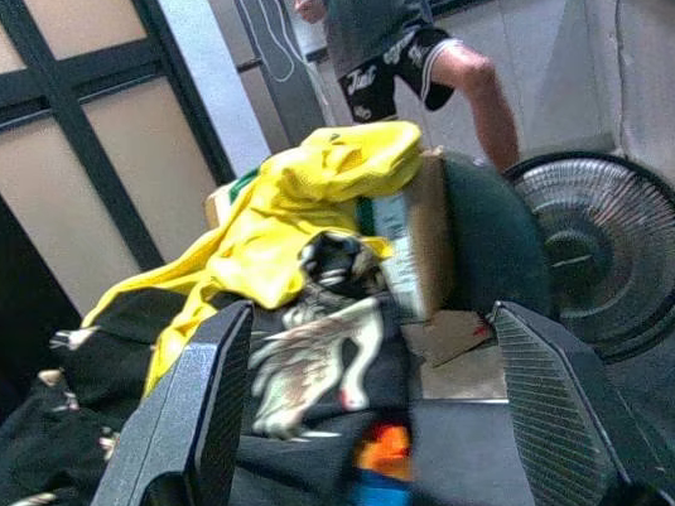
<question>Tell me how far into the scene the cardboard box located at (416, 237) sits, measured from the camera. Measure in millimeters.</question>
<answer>About 456 mm from the camera.</answer>
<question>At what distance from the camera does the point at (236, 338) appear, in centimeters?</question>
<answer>Approximately 9.5 cm.</answer>
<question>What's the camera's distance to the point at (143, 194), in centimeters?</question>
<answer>Roughly 110.4 cm from the viewpoint.</answer>
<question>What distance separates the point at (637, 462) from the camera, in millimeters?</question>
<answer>Roughly 68 mm.</answer>
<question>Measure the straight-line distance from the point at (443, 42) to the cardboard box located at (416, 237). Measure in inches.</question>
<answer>39.6 in or so.</answer>
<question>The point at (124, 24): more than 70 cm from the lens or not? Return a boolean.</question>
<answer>True</answer>
